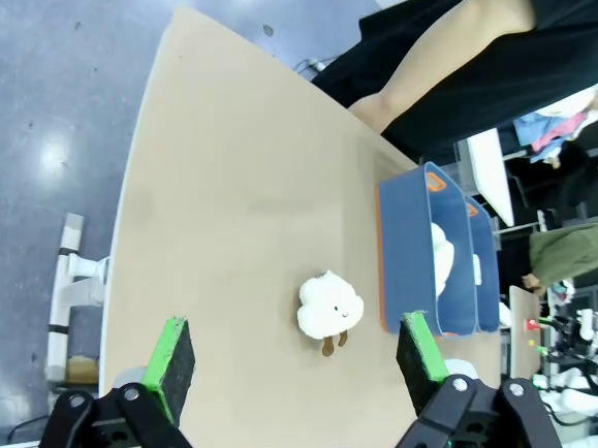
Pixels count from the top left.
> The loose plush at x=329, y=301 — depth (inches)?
16.2 in.
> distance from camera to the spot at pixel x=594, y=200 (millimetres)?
3257 mm.
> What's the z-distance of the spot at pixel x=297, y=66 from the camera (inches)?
74.9 in.
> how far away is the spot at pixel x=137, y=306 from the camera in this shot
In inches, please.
11.3 in.
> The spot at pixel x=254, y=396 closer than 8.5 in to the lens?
No.
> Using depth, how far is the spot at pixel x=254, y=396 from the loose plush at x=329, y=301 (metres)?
0.134 m.
